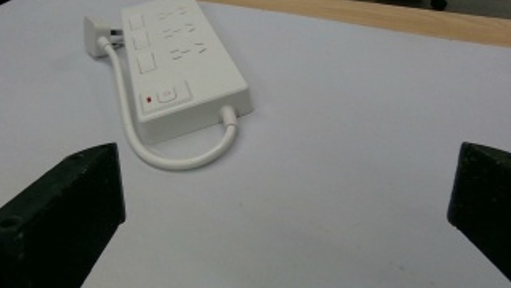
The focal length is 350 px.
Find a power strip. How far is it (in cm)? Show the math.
Pixel: (188, 81)
Edge pixels: (130, 78), (226, 51)
Size in pixels = sqrt((226 - 130)**2 + (78 - 51)**2) = 100 px
Physical size ~ 8.4 cm
Depth = focal length * physical size / size in pixels = 350 * 8.4 / 100 = 29.4 cm
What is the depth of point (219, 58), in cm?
29.7
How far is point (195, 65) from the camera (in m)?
0.294
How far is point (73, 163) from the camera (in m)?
0.080
